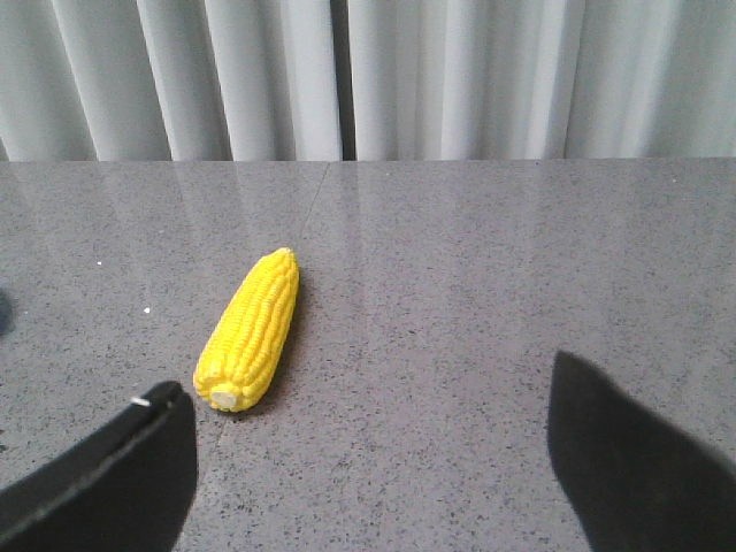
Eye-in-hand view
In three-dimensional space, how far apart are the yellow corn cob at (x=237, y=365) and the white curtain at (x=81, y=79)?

Roughly 56.0 cm in a straight line.

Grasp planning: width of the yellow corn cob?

I'd say 4.8 cm.

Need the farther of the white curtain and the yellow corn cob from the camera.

Looks like the white curtain.

